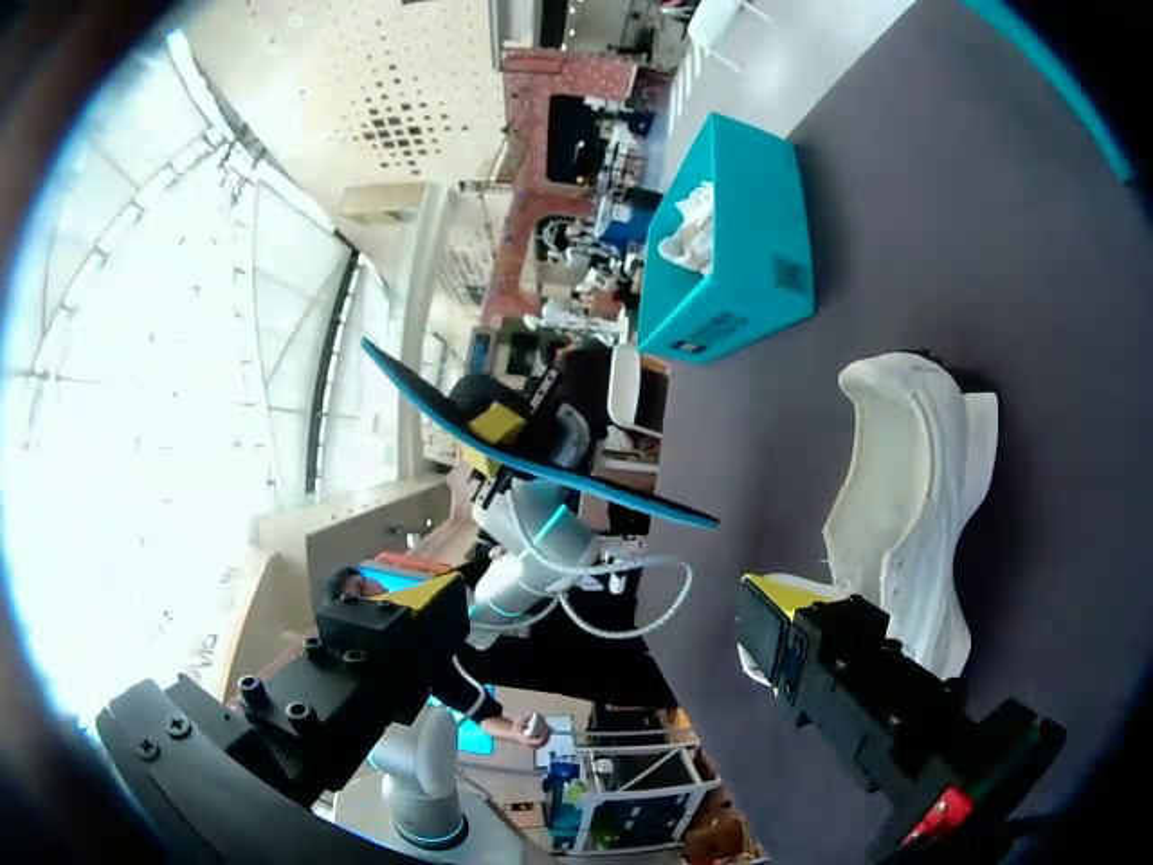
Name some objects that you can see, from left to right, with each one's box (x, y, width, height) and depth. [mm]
blue bin: [598, 204, 56, 50], 4276 mm
white chair: [607, 344, 54, 96], 1821 mm
teal box: [638, 114, 176, 250], 367 mm
white shoe: [658, 182, 55, 92], 578 mm

